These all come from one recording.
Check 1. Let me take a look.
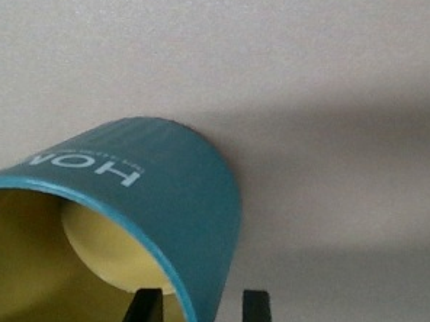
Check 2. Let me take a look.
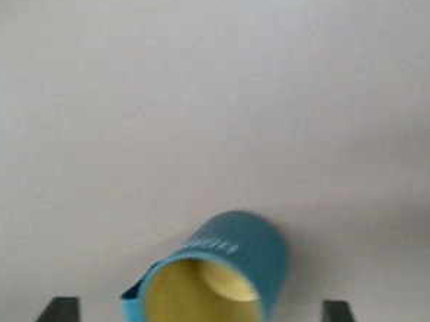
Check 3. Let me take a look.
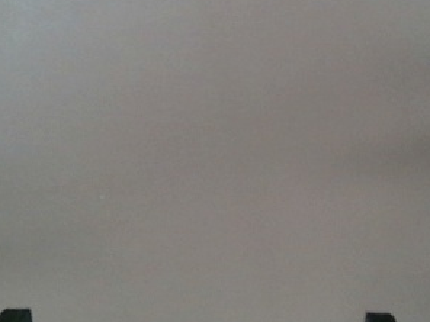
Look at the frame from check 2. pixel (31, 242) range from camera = 51.0 cm
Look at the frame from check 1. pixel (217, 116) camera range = 21.5 cm
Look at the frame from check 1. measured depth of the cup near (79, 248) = 23.0 cm
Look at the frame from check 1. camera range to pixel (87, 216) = 22.6 cm
